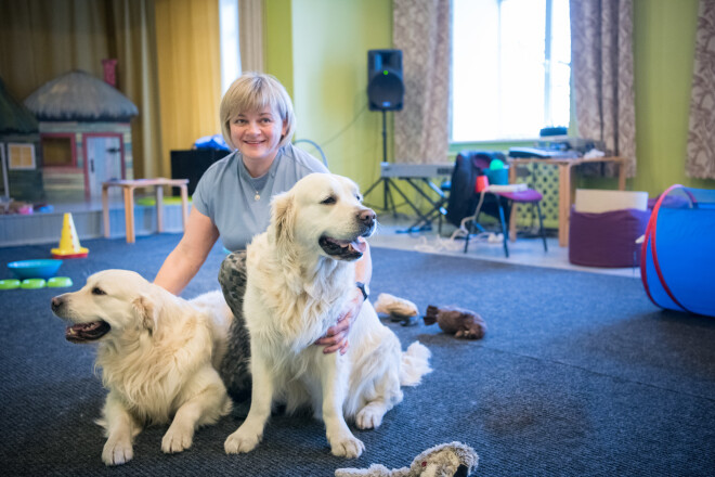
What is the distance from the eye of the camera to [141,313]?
1.57 meters

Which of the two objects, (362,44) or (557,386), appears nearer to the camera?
(557,386)

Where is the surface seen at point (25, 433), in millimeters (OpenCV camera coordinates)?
(-908, 532, 1629)

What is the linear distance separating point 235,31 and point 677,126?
16.9ft

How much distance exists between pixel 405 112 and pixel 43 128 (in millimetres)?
4315

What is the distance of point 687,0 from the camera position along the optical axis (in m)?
4.68

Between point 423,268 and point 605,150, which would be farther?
point 605,150

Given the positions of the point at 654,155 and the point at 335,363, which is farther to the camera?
the point at 654,155

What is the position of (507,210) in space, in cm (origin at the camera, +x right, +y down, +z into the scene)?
(129, -24, 511)

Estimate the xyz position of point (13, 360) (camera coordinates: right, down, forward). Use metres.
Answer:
(-1.29, 0.46, 2.23)

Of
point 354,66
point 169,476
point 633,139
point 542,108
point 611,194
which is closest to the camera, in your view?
point 169,476

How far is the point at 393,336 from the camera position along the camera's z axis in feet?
5.85

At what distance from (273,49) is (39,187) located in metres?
3.18

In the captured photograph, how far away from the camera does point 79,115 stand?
719 cm

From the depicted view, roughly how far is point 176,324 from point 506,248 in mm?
3294

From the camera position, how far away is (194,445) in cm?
155

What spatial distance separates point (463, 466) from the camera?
130 cm

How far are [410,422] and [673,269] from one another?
64.1 inches

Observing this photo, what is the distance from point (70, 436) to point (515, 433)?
3.93 feet

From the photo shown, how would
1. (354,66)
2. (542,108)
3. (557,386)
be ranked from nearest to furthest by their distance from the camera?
(557,386), (542,108), (354,66)

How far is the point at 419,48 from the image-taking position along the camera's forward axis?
21.4 feet

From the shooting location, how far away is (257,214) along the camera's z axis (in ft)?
6.17

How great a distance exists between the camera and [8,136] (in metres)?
6.74
